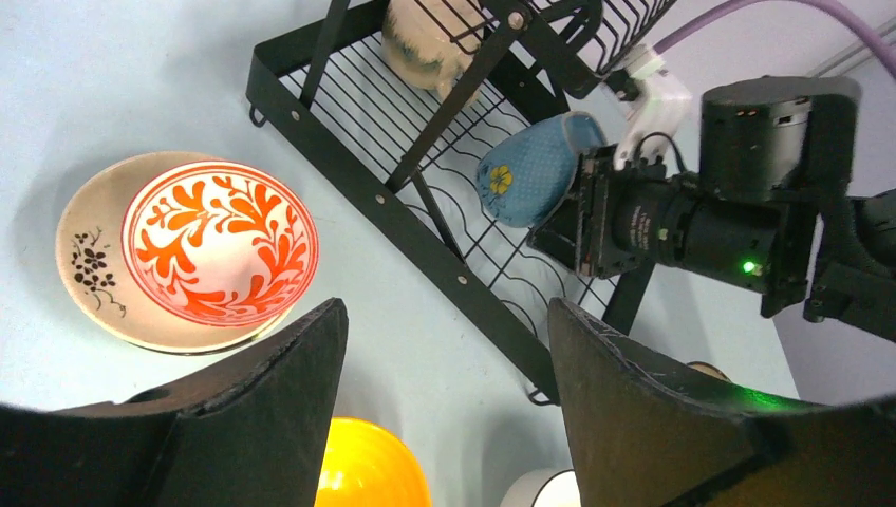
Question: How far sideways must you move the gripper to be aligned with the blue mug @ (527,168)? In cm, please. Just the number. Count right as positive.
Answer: 6.6

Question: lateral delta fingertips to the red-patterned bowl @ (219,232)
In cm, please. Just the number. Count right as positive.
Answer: -16.6

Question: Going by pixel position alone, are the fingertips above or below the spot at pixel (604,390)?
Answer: above

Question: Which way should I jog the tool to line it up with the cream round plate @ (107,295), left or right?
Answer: left

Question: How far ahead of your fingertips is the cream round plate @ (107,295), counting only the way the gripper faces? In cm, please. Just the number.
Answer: 8.2

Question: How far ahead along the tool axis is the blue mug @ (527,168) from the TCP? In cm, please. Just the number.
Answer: 21.0

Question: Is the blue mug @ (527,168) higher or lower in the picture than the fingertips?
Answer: higher

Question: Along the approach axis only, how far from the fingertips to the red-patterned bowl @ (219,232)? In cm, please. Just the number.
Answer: 14.0

